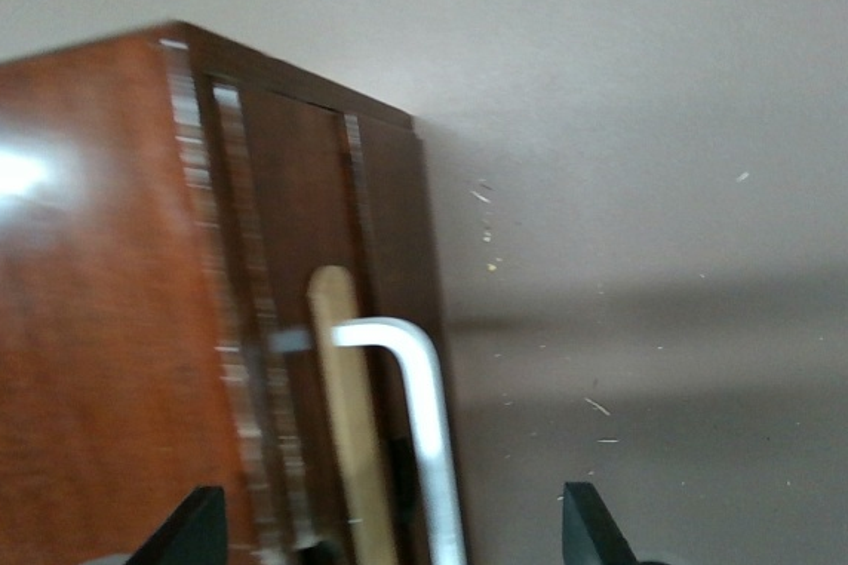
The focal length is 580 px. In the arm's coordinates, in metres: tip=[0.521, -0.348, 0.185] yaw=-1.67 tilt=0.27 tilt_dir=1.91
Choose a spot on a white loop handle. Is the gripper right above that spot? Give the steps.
White loop handle: pixel (435, 458)
Going straight down, the gripper lands at: (427, 445)
Offset right in the image ≈ 0.002 m
Offset up in the image ≈ -0.005 m
Image right, in the arm's axes = (cos(yaw), sin(yaw)) = (cos(-1.67), sin(-1.67)) = (-0.099, -0.995)
Image up, in the arm's axes = (-sin(yaw), cos(yaw)) = (0.995, -0.099)
Move = offset right × image right + offset up × image up = 0.002 × (-0.099, -0.995) + (-0.005) × (0.995, -0.099) = (-0.005, -0.001) m
Target = tip + move = (0.521, -0.348) + (-0.005, -0.001) = (0.516, -0.349) m
Length of the move = √((-0.005)² + (-0.001)²) = 0.005 m
Lined up (within 0.02 m)? 0.005 < 0.02, so yes
